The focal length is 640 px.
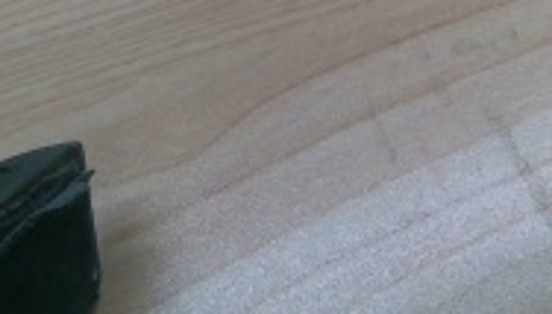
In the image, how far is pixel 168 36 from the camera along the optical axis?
0.12 metres

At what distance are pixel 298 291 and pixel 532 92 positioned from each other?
53mm

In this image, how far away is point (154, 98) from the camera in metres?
0.11

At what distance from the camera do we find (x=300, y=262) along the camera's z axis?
99mm

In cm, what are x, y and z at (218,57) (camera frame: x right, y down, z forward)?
(-1.0, -1.8, 11.5)

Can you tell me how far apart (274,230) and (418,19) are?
0.05m

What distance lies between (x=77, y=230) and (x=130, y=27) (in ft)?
0.16

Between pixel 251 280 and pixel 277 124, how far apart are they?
0.087 feet

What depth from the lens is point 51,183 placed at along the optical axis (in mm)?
80

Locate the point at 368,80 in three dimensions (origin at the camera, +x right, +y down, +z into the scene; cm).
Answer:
(1.6, -1.3, 11.0)

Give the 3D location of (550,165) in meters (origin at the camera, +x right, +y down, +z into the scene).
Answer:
(0.045, 0.001, 0.101)

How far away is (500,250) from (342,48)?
44 millimetres

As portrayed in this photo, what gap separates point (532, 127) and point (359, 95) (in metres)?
0.03

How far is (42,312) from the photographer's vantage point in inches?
3.02

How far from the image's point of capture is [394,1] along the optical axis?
116mm

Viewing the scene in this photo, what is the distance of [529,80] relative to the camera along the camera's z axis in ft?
0.35

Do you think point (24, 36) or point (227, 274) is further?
point (24, 36)

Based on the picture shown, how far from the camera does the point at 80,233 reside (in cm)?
8.4

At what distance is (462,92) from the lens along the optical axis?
10.8cm

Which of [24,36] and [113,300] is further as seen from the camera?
[24,36]
